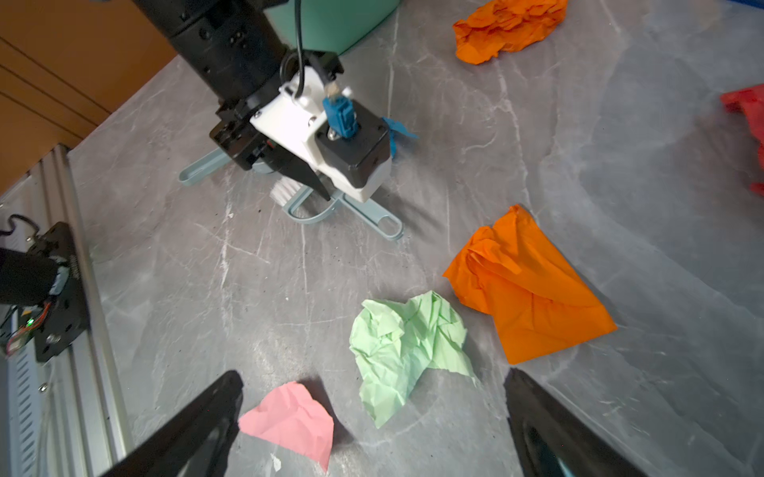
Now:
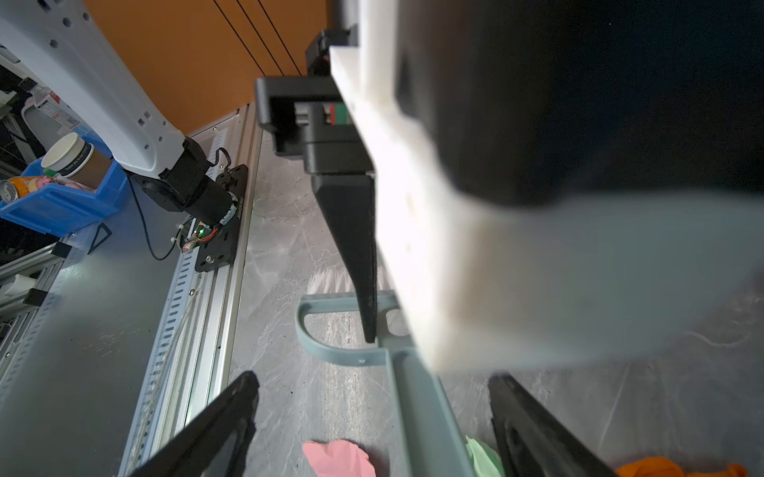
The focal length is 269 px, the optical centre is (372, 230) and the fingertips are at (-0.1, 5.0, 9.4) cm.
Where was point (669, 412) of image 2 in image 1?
[476, 200]
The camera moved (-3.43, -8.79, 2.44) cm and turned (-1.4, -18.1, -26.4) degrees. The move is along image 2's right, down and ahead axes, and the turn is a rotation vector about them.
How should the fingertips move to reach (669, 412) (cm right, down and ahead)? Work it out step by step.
In image 1: (476, 200)
Lens distortion: small, but non-square pixels can throw off triangulation
Estimated depth ≈ 18.9 cm
Right of the camera ≈ 20.9 cm
Down from the camera ≈ 12.1 cm
Offset = (right, down, depth) - fingertips = (20.9, 12.1, 18.9) - (-0.1, 5.0, 9.4) = (21.0, 7.1, 9.5) cm
Between the fingers? no
